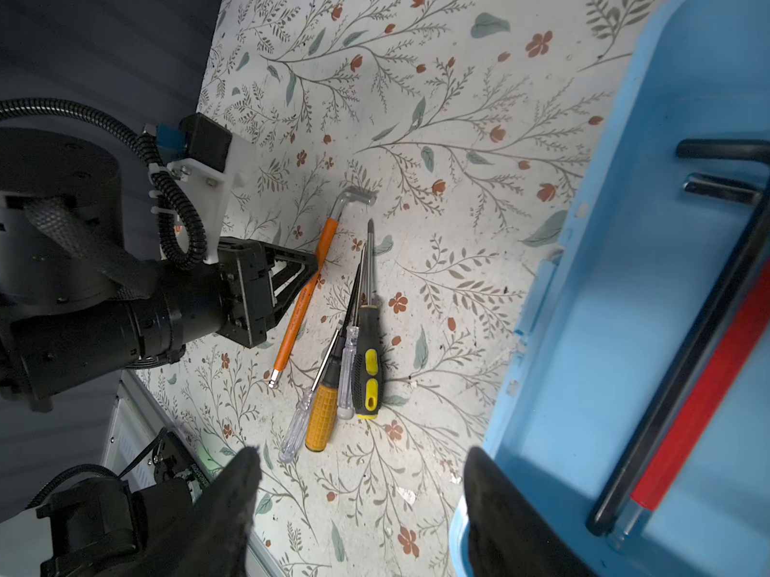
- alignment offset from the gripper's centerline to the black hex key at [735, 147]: 182 mm to the right, 71 mm up.
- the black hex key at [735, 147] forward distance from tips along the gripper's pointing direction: 102 mm.
